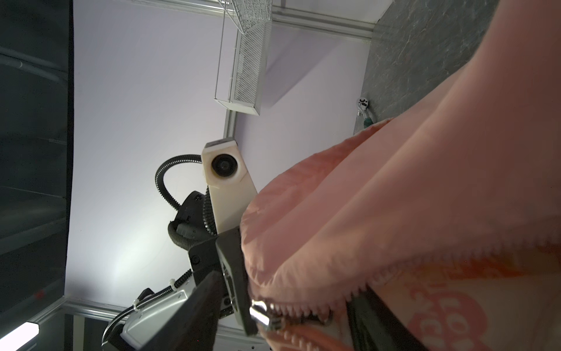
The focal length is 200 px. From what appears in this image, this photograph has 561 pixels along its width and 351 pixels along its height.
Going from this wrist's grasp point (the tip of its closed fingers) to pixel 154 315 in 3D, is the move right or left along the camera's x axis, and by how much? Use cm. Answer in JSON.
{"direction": "left", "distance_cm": 20.4}

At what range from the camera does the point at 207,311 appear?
0.273 ft

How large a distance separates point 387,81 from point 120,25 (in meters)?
0.788

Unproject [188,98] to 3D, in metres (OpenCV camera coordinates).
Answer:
(-0.299, -0.211, 0.623)

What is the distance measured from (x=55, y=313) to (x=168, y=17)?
3.240 ft

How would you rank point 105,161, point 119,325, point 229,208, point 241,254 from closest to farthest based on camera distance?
point 241,254
point 229,208
point 119,325
point 105,161

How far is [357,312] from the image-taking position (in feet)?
0.227

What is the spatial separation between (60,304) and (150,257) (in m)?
0.334

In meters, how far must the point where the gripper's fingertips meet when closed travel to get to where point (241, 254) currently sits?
0.048

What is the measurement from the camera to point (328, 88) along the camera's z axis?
0.612m

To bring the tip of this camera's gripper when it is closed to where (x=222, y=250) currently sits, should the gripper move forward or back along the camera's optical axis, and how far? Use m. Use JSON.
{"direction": "forward", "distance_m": 0.051}

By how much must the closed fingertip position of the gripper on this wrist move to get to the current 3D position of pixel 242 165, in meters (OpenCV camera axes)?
(-0.033, -0.053, 0.073)

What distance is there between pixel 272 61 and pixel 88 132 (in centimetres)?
64.8

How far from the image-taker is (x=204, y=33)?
1.965ft

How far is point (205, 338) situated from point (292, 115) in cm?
59.2

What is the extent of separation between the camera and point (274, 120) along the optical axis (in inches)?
24.84

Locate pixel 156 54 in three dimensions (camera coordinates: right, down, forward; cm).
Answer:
(-39.5, -33.5, 61.3)

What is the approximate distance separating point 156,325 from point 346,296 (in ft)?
1.231

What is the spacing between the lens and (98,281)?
71.0 cm

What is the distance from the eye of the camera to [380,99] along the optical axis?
0.424 m

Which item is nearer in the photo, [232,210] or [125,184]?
[232,210]

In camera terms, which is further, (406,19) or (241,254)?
(406,19)

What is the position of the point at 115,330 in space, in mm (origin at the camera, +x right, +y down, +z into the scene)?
(-267, 240, 313)

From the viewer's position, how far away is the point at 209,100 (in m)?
0.620

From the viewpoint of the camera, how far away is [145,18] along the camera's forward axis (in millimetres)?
603

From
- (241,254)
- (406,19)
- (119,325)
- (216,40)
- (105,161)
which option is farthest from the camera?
(105,161)

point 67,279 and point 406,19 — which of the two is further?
point 67,279
